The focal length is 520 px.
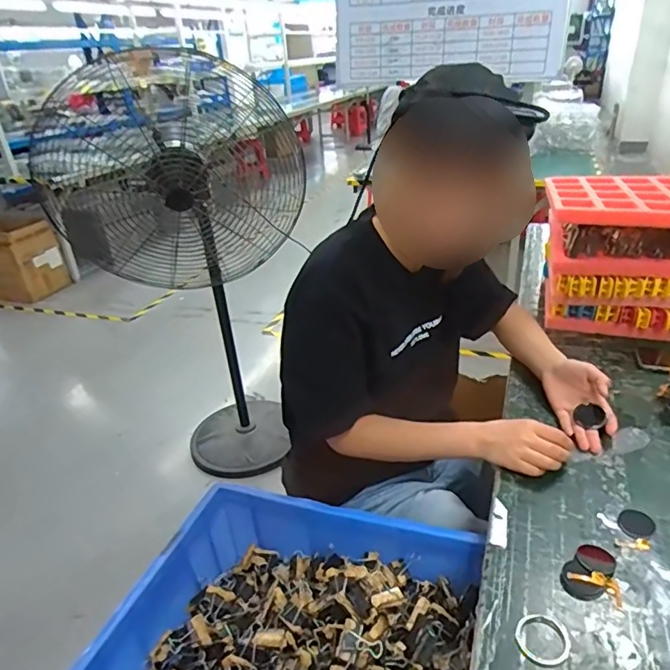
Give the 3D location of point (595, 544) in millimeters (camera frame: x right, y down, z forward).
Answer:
(305, 244, 591)

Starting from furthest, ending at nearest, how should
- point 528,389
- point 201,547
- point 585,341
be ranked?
point 585,341 → point 528,389 → point 201,547

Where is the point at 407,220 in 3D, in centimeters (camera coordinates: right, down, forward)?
(10.2, -16.0, 73.0)

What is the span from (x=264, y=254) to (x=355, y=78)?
935 mm

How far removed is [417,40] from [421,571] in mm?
2019

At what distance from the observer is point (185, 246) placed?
1.580m

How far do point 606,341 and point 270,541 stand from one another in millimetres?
736

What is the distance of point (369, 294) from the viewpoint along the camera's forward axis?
811 mm

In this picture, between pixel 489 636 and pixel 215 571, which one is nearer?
pixel 489 636

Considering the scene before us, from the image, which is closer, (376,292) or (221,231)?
(376,292)

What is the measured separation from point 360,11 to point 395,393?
1813 millimetres

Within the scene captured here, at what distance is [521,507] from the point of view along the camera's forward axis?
0.647 m

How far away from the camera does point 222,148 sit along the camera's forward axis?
1.458 m

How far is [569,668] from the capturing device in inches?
18.57

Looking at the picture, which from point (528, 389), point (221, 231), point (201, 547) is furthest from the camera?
point (221, 231)

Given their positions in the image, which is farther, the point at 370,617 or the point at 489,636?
the point at 370,617

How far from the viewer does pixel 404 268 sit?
2.636ft

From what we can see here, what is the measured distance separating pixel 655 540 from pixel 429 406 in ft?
1.420

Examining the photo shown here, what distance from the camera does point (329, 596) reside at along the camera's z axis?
0.677 metres

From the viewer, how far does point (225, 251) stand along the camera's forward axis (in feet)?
5.514

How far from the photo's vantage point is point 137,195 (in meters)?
1.367

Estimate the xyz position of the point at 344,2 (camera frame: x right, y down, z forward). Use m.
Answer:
(0.040, -1.315, 2.097)

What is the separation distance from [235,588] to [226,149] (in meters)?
1.149
